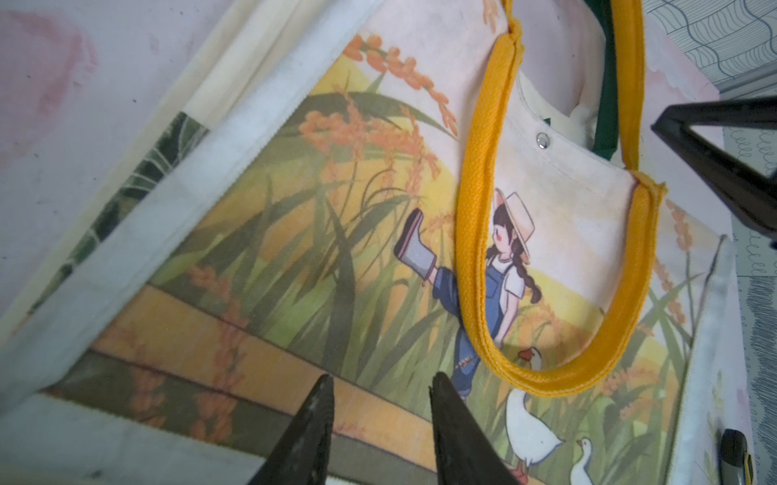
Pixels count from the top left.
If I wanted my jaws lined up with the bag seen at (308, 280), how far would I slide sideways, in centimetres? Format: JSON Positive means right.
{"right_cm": -3.2}
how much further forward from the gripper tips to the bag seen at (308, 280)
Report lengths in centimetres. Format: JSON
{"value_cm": 3.5}
